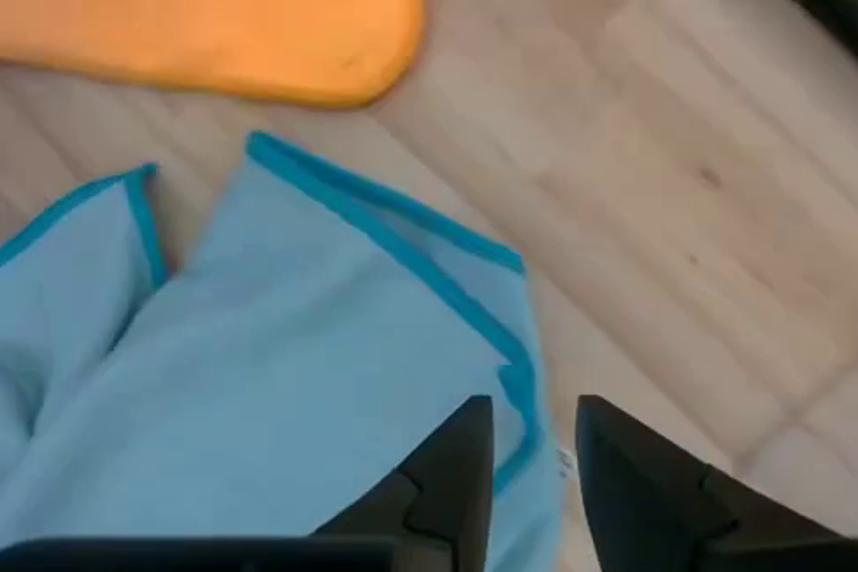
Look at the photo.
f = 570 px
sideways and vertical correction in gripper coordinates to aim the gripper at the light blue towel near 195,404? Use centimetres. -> left by 11.3, then down by 4.2
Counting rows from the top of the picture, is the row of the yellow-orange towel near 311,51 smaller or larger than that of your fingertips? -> Smaller.
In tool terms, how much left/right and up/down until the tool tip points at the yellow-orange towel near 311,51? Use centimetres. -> left by 7.4, then up by 7.5
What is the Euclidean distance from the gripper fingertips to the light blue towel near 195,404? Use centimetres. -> 14.5
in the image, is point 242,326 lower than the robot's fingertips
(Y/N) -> N.
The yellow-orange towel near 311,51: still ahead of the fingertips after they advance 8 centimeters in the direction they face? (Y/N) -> Y.
